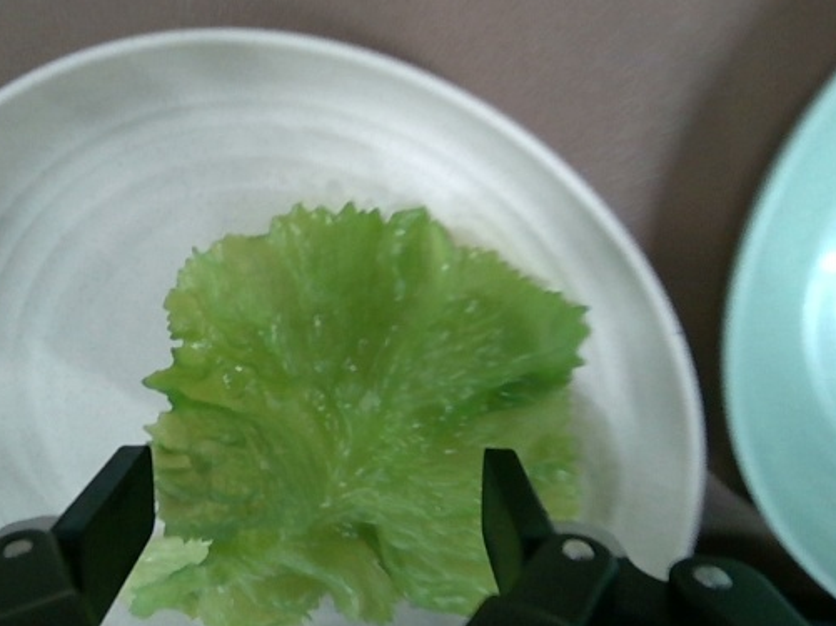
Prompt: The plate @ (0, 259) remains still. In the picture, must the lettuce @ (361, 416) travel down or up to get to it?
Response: up

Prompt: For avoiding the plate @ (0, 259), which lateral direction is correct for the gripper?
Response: right

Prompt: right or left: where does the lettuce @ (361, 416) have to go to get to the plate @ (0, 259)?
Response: left

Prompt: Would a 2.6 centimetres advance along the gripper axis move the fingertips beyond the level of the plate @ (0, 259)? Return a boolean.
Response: true

